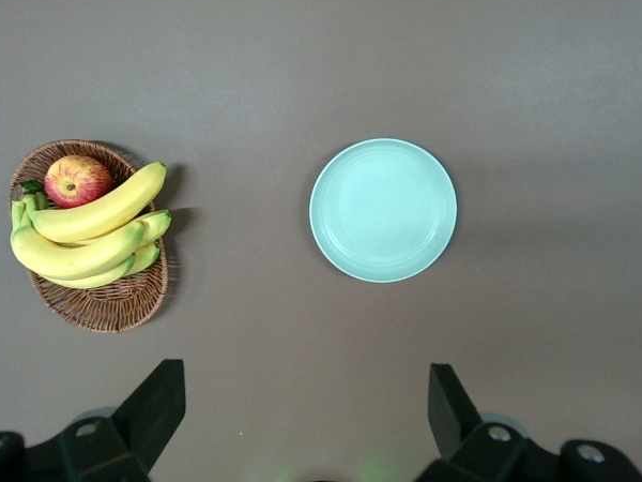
[INFO] jaw tip to the plate at (384, 198) distance: 43.5 cm
